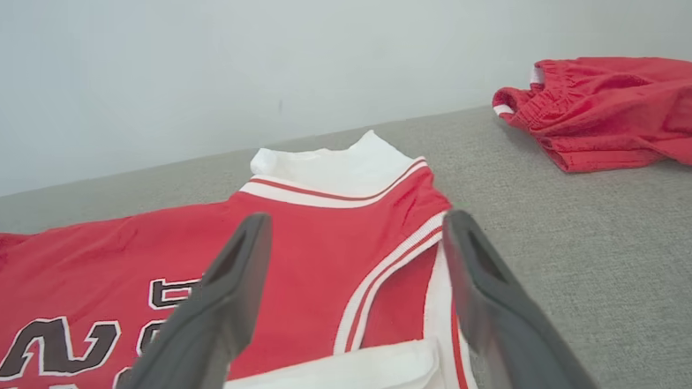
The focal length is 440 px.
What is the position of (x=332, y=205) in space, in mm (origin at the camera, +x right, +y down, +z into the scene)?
(-11, 9, 321)

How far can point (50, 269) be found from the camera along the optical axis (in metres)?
0.349

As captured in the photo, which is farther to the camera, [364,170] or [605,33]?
[605,33]

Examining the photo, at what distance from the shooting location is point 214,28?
61.0 centimetres

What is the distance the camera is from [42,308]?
0.305m

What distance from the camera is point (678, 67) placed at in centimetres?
34.6

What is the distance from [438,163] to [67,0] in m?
0.568

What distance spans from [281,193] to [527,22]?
0.444 meters

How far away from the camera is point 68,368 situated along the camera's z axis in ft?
0.821

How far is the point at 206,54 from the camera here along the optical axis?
0.627 metres

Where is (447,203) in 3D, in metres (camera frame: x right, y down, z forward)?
(0.063, 0.006, 0.268)

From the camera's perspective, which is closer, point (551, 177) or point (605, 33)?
point (551, 177)

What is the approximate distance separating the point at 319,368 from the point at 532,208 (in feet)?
0.578

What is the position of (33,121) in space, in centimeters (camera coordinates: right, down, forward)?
(-48.7, -11.3, 69.0)

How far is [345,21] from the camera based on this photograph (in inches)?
23.36

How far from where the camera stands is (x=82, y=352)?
26.0 centimetres

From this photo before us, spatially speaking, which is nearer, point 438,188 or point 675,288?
point 675,288

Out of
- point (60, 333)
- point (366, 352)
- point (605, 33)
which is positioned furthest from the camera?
point (605, 33)

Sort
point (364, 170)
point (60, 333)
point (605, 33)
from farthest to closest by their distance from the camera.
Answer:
point (605, 33) → point (364, 170) → point (60, 333)

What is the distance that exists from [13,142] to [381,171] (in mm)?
670

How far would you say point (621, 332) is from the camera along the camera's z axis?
194 mm

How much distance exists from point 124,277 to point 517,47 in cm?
55.1

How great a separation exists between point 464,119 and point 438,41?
0.666 feet
